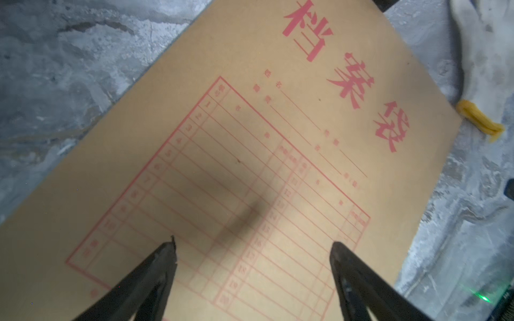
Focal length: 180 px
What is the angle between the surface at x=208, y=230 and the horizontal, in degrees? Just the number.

0

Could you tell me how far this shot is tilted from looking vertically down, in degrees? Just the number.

18

